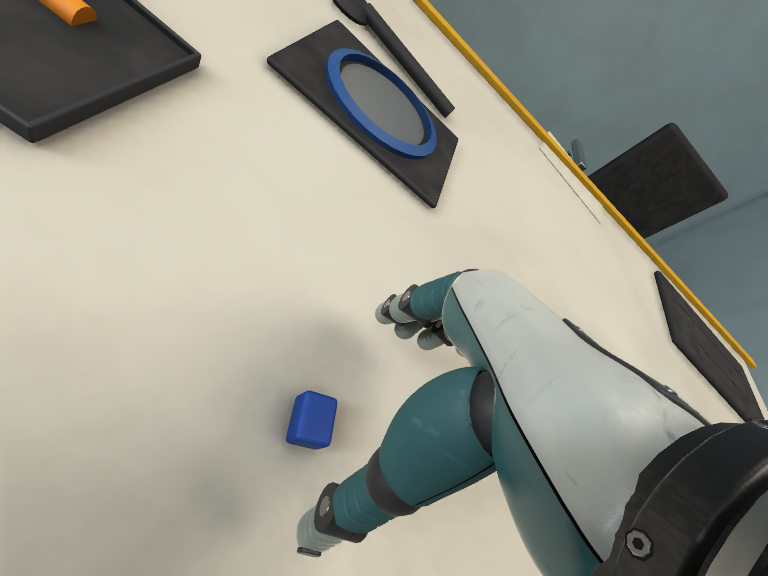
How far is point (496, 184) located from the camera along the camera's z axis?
0.543 metres

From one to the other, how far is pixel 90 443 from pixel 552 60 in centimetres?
365.9

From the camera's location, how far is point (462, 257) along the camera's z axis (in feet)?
1.302

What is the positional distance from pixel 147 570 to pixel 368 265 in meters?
0.224

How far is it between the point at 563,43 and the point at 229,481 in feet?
11.889

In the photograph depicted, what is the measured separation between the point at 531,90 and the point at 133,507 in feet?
12.147

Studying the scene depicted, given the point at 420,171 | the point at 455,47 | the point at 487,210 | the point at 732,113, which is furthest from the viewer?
the point at 732,113

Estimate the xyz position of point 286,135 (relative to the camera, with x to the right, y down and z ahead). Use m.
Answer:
(-0.086, -0.135, 0.314)

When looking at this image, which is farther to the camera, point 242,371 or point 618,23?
point 618,23

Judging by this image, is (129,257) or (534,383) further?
(129,257)

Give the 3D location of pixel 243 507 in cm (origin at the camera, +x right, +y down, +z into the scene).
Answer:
(-7.0, 11.0, 17.7)

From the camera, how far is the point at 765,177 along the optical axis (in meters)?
3.039

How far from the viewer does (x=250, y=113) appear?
29.9 cm

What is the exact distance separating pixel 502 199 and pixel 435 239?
0.211 metres

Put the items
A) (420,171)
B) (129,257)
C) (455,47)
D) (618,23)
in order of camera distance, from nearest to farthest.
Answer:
(129,257)
(420,171)
(455,47)
(618,23)

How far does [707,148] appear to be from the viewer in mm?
3010

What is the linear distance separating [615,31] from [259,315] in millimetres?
3600

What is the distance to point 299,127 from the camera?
32.9 cm

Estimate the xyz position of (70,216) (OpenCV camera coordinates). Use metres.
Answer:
(-0.166, -0.038, 0.188)

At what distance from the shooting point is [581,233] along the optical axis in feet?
2.244

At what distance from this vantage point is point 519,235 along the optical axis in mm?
512

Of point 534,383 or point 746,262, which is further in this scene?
point 746,262

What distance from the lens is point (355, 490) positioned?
12.3 cm
